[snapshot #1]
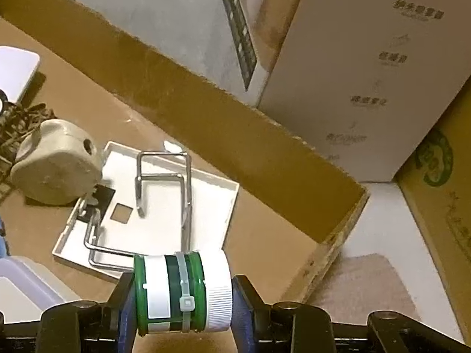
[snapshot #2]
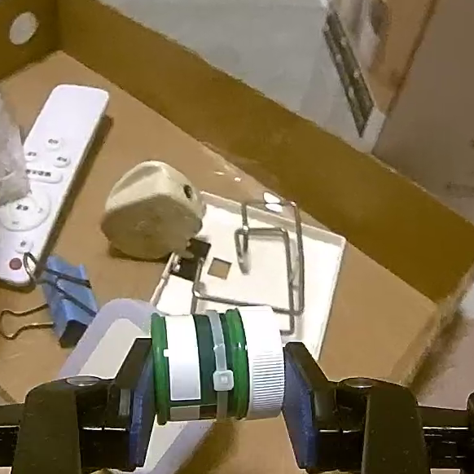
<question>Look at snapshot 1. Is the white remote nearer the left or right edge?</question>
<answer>Left.</answer>
